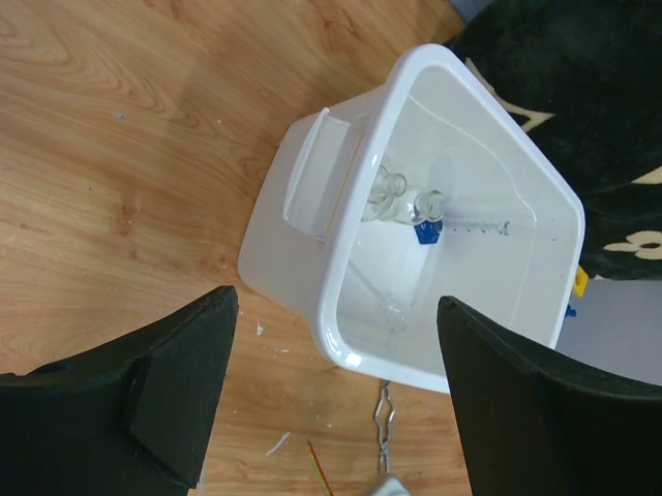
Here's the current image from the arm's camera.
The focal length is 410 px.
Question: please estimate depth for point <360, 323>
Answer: It's 501 millimetres away.

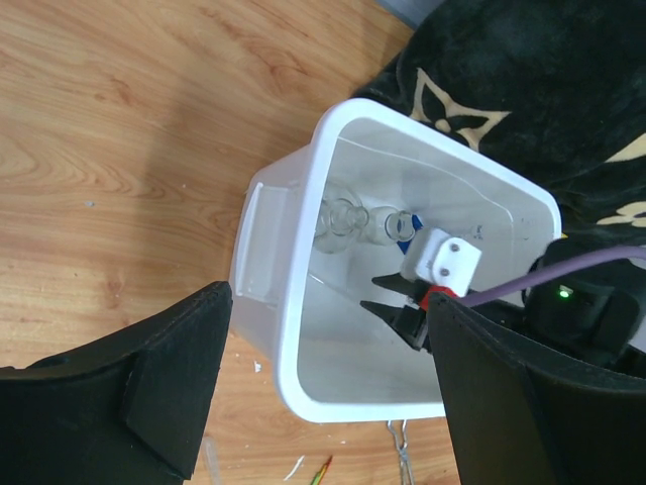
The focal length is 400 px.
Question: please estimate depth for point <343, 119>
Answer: It's 273 millimetres away.

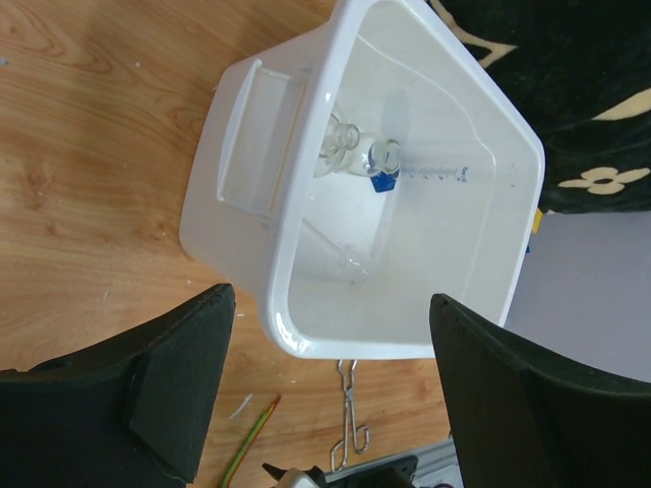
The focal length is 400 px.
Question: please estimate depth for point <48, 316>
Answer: It's 293 millimetres away.

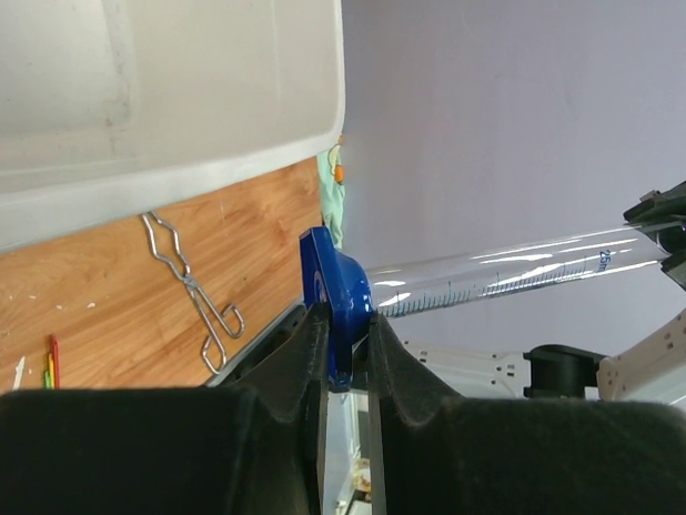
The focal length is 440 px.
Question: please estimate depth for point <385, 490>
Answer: It's 76 millimetres away.

